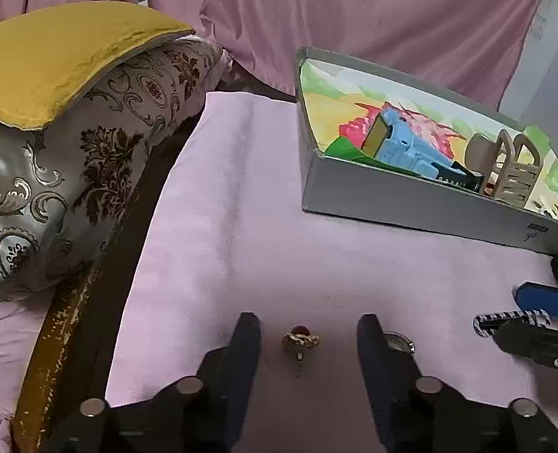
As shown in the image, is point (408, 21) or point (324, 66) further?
point (408, 21)

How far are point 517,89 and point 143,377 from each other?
168.1cm

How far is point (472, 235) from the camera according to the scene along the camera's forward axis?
0.188m

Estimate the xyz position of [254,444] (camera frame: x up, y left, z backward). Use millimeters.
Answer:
(-72, 10, -94)

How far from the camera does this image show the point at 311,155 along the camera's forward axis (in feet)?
0.527

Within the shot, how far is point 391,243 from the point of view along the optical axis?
0.176 m

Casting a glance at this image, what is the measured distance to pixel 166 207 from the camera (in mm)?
163

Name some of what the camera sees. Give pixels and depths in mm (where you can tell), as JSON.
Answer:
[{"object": "red stone", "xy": [299, 340], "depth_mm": 121}, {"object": "yellow cushion", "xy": [29, 64]}, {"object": "patterned pillow", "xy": [7, 188]}]

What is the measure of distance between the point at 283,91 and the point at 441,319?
1.246 m

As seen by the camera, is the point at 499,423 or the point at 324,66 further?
the point at 324,66

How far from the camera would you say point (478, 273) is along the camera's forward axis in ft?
0.566

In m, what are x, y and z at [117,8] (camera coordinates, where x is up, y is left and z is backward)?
(0.439, 0.338, -0.505)

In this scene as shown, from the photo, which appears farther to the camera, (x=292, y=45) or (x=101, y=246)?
(x=292, y=45)

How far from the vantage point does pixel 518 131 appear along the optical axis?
37.4cm

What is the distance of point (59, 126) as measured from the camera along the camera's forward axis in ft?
1.198

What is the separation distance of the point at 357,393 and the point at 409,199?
105 millimetres

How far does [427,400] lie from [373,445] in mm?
49

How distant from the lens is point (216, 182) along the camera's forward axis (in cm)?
18.1
